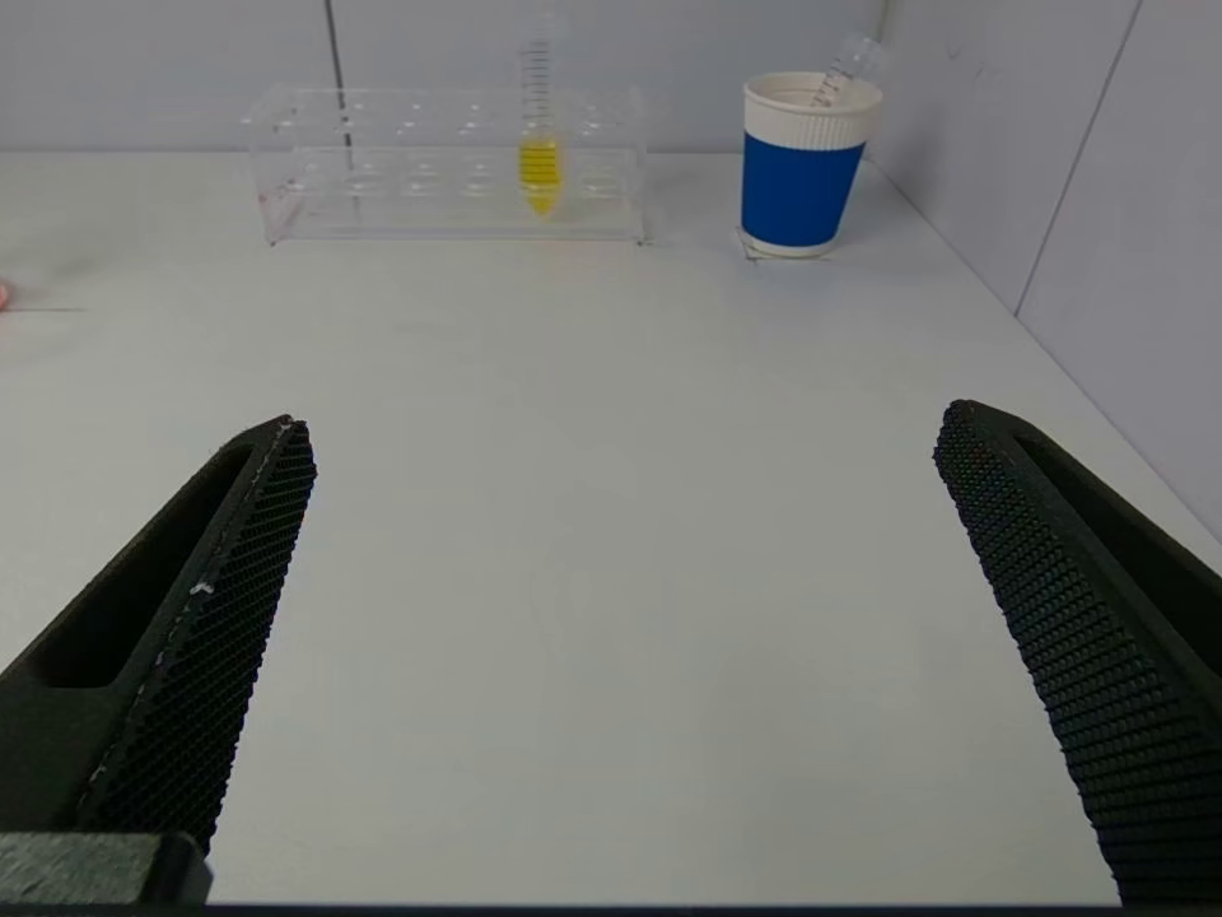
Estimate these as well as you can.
The object referred to as the blue paper cup is roughly 108 millimeters long.
Edge to edge, the blue paper cup spans 63 millimeters.
The camera is separated from the blue paper cup by 453 millimeters.
